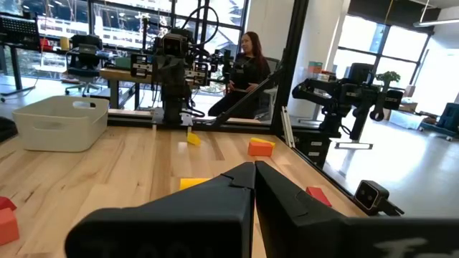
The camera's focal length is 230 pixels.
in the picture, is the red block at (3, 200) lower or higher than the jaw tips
lower
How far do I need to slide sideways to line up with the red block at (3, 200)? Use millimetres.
319 millimeters to the left
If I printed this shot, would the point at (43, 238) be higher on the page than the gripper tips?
no
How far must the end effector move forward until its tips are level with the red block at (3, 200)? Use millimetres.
163 millimeters
